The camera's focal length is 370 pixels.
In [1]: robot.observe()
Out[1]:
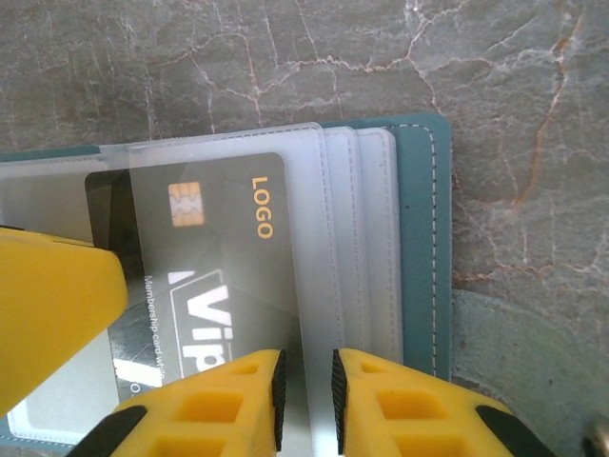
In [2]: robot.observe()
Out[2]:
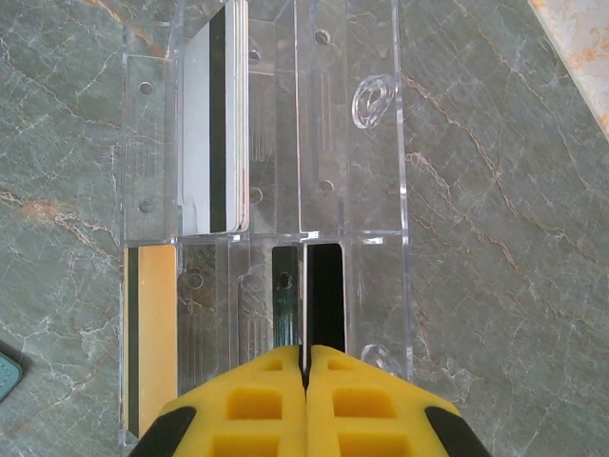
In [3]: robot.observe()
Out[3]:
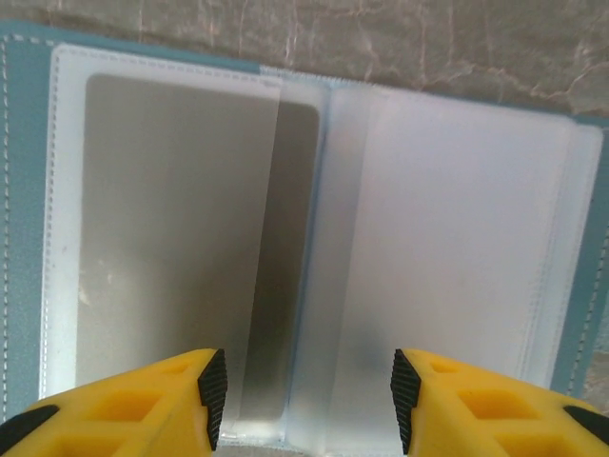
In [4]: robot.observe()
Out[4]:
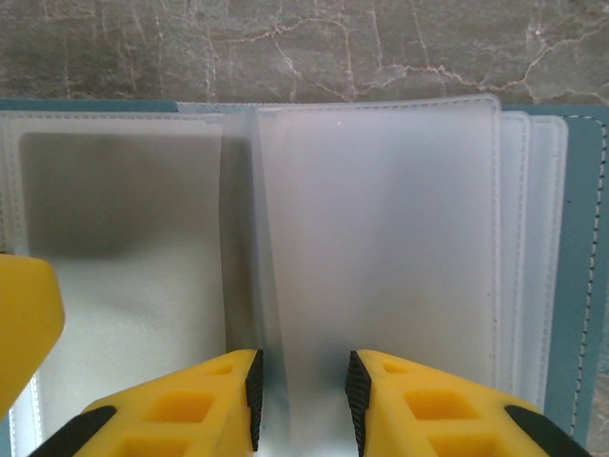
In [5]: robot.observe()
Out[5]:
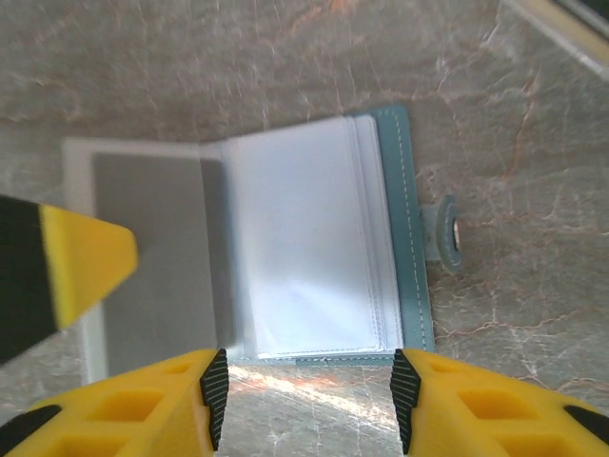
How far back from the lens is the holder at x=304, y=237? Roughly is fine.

around 6 inches

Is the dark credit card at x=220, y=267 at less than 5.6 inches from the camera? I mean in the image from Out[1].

yes

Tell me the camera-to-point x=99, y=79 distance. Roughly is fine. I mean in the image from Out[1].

around 5 inches

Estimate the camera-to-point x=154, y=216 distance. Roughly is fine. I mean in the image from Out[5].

around 7 inches

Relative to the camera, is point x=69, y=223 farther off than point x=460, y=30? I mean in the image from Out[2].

no

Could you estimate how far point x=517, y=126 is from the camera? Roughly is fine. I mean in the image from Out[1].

around 3 inches

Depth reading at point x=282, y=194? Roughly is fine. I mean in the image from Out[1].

around 4 inches

